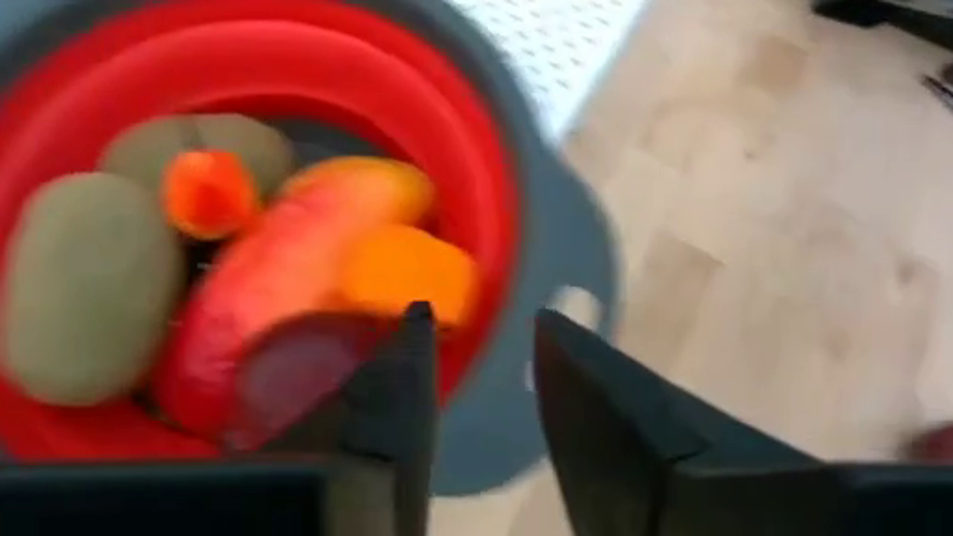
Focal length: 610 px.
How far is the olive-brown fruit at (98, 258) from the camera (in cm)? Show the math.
True size ≈ 6.9 cm
Endpoints: (46, 403), (127, 179)
Size in the image = √((127 − 46)² + (403 − 179)²) = 238 px
Distance = focal length × true size ÷ size in the image = 610 × 6.9 ÷ 238 = 17.7 cm
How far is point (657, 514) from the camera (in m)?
0.061
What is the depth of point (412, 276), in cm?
17.4
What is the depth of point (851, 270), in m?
0.413
